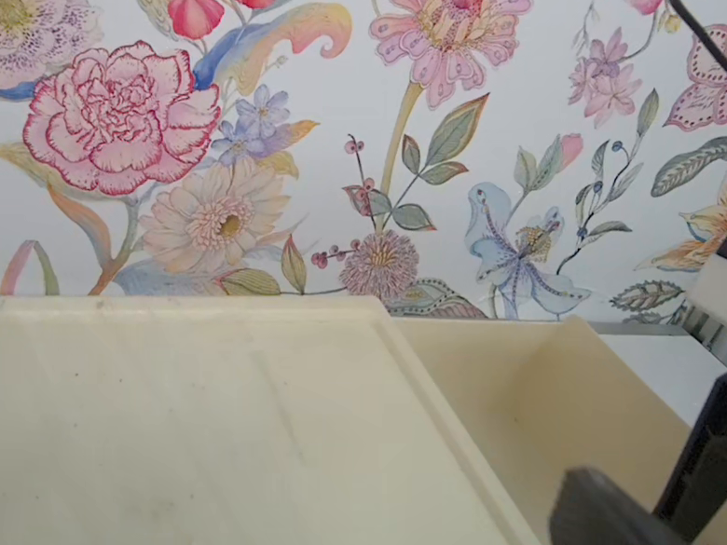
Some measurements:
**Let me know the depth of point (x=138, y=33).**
around 44.8 centimetres

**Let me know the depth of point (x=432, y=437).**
around 21.9 centimetres

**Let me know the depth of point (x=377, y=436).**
around 21.2 centimetres

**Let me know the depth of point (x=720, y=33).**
around 67.5 centimetres

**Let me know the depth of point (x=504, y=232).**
around 73.1 centimetres

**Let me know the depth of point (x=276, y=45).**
around 50.1 centimetres

